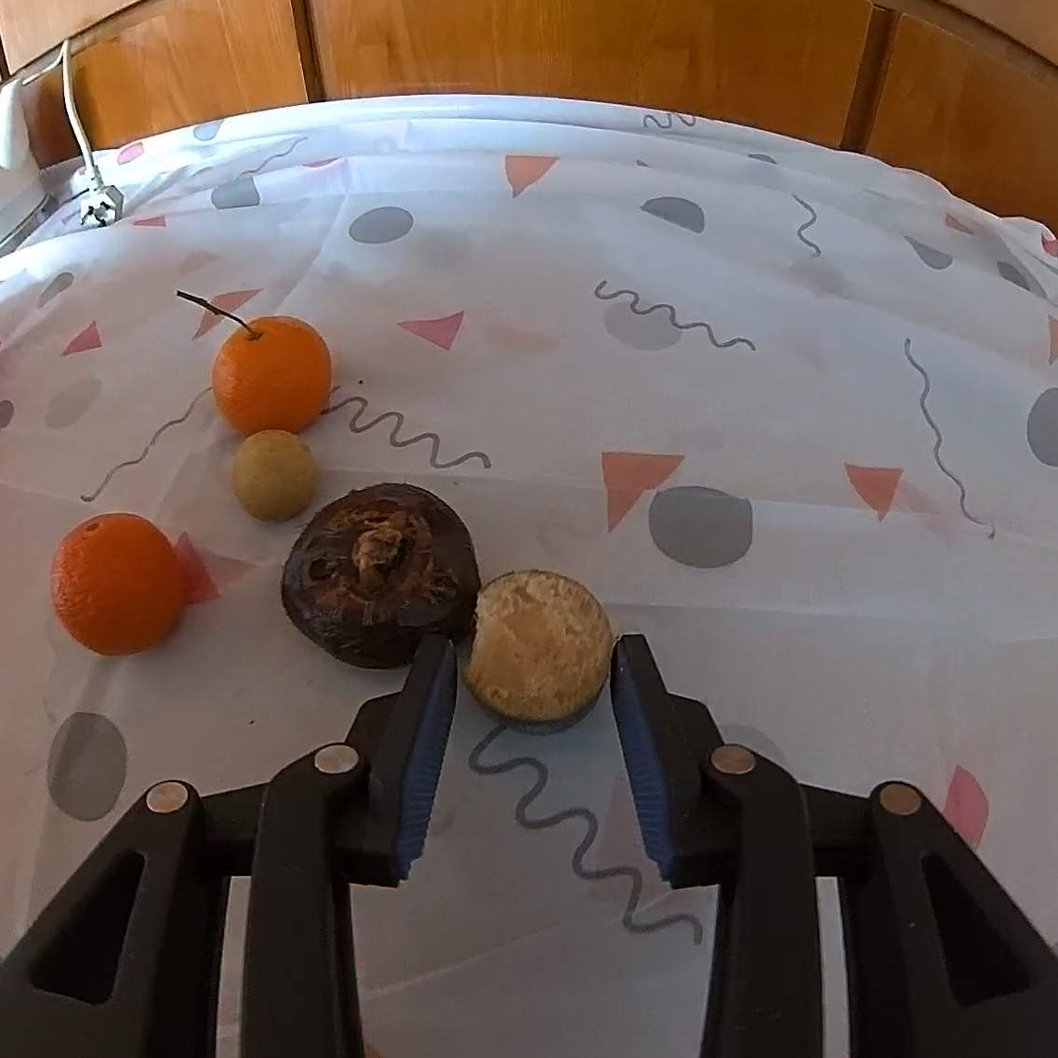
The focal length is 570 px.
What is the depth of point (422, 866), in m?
0.103
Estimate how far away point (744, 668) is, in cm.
13.0
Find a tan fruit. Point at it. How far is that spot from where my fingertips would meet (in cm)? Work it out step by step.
Where the fingertips would meet: at (535, 656), depth ≈ 12.9 cm
Tan fruit: at (537, 650), depth ≈ 10.9 cm
Ahead = object depth - fingertip depth = 10.9 - 12.9 = -2.0 cm
Right of the fingertips ≈ 0.0 cm
Down from the fingertips ≈ -0.7 cm
Total distance = √(ahead² + right² + down²) = √((-2.0)² + 0.0² + (-0.7)²) = 2.1 cm
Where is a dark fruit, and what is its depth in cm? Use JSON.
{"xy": [379, 585], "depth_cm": 12.0}
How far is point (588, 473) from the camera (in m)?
0.165
